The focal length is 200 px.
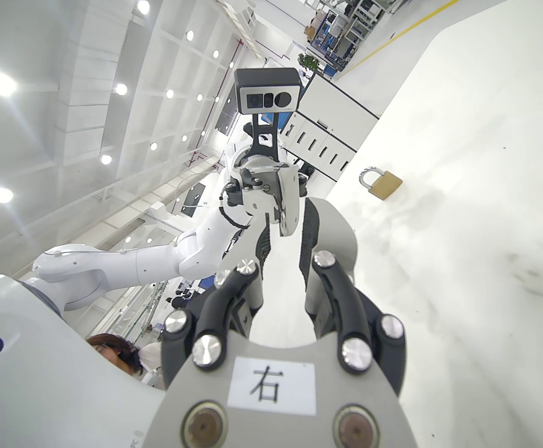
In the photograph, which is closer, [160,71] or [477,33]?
[477,33]

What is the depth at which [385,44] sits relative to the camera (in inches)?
118.61

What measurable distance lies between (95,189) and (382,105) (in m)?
4.929

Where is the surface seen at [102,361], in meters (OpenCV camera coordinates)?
(-0.293, 0.249, 0.315)

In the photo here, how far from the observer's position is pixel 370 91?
2.719m

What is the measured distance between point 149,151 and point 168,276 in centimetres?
510.3

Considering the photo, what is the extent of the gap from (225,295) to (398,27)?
4.443 meters

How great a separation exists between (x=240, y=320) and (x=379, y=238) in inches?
11.40

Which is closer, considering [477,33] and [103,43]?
[477,33]

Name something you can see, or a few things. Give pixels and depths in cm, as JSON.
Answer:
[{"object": "white bench", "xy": [466, 220], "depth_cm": 19.5}]

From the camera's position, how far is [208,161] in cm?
629.3

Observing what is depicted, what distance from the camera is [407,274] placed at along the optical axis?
9.20 inches

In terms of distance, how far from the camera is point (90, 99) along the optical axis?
8.886ft

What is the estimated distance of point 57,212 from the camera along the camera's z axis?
122.63 inches

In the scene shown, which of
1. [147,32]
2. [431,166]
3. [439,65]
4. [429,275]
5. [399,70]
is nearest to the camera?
[429,275]

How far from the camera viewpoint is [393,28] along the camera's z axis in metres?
3.015

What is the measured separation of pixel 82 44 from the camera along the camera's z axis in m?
2.181

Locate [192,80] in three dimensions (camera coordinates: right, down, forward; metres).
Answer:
(-1.894, -3.179, 4.602)
